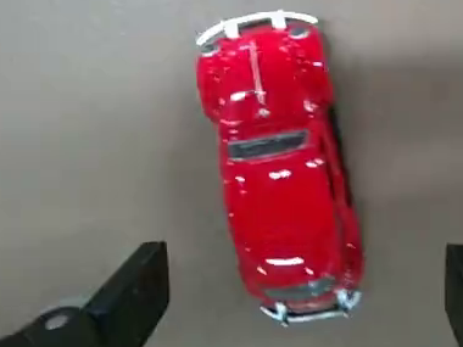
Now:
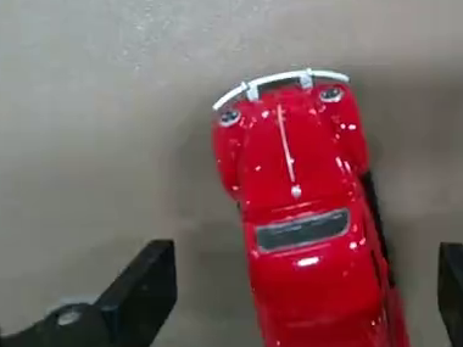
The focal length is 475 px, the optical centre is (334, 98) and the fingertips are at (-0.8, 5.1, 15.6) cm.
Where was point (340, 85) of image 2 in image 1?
[308, 26]
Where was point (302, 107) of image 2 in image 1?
[273, 44]
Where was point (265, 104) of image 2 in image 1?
[241, 39]
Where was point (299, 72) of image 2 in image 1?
[272, 13]
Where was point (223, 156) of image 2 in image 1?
[204, 83]
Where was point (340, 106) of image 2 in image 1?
[307, 43]
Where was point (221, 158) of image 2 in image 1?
[202, 86]
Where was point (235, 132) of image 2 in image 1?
[215, 61]
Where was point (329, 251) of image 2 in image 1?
[289, 164]
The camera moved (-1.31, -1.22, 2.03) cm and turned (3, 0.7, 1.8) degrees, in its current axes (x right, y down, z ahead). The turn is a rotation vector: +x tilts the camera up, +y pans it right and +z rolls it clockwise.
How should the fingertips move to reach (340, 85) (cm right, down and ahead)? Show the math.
Same point in image 1: (308, 26)
Lens distortion: small
Without the rotation = (308, 26) rotated by (-3, -0.7, -1.8) degrees = (301, 52)
Parallax in x = 301 - 340 = -39 px
Pixels from centre = 301 - 334 = -33 px
Depth = (focal length * move right - pixels from centre * move ahead) / parallax = (475 * (-1.31) - (-33) * 2.03) / (-39) = (-622.25 - (-66.99)) / (-39) = -555.26 / (-39) = 14.2 cm
Right of the camera = (x - centre x) * depth / focal length = (340 - 334) * 14.2 / 475 = 0.2 cm
Down from the camera = (y - centre y) * depth / focal length = (85 - 98) * 14.2 / 475 = -0.4 cm
Offset = (right, down, depth) - fingertips = (0.2, -0.4, 14.2) - (-0.8, 5.1, 15.6) = (1.0, -5.5, -1.4) cm
Would closing now pinch that exact spot? no
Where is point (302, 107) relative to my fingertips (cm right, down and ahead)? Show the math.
Same point in image 1: (273, 44)
Lens distortion: small
Without the rotation = (273, 44) rotated by (-3, -0.7, -1.8) degrees = (266, 71)
Parallax in x = 266 - 302 = -36 px
Pixels from centre = 266 - 334 = -68 px
Depth = (focal length * move right - pixels from centre * move ahead) / parallax = (475 * (-1.31) - (-68) * 2.03) / (-36) = (-622.25 - (-138.04)) / (-36) = -484.21 / (-36) = 13.5 cm
Right of the camera = (x - centre x) * depth / focal length = (302 - 334) * 13.5 / 475 = -0.9 cm
Down from the camera = (y - centre y) * depth / focal length = (107 - 98) * 13.5 / 475 = 0.3 cm
Offset = (right, down, depth) - fingertips = (-0.9, 0.3, 13.5) - (-0.8, 5.1, 15.6) = (-0.1, -4.8, -2.1) cm
Would closing now pinch that exact spot? no
